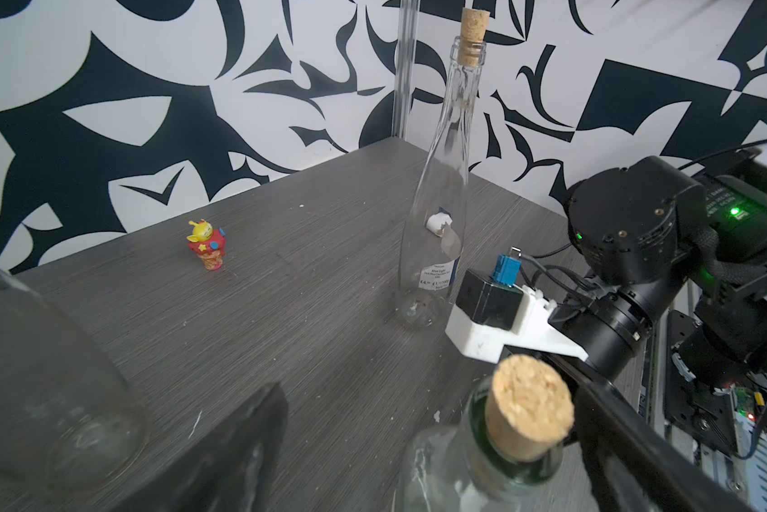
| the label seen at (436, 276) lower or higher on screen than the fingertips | higher |
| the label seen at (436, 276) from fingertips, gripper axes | right 0.5 inches / down 4.5 inches / forward 8.8 inches |
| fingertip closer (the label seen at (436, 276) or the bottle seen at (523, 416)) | bottle |
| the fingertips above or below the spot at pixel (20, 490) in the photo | above |
